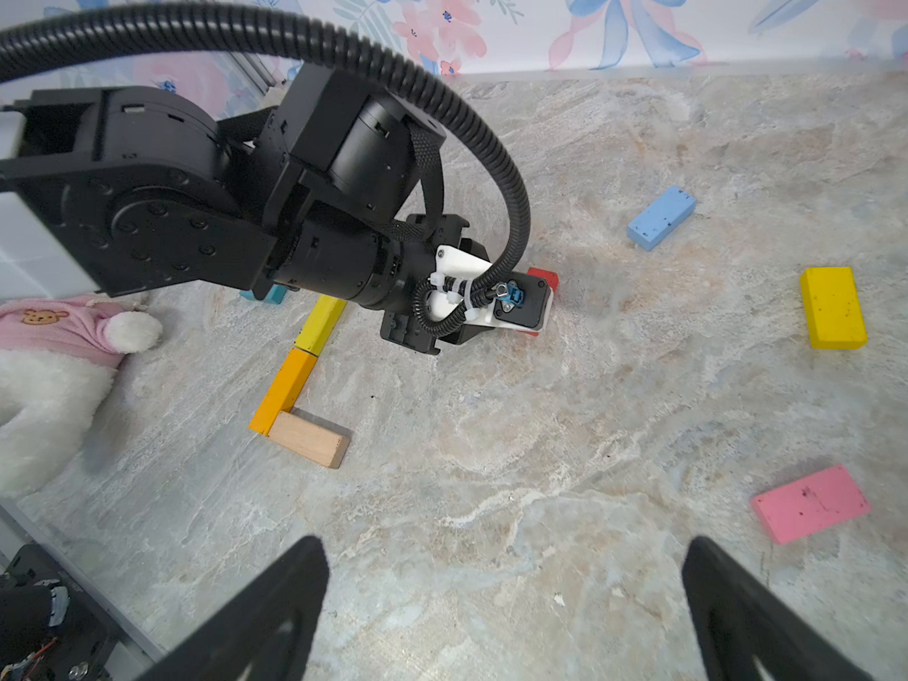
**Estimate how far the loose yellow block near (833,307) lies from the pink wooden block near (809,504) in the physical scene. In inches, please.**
5.6

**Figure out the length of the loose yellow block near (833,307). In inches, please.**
2.5

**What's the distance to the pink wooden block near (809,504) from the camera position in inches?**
10.1

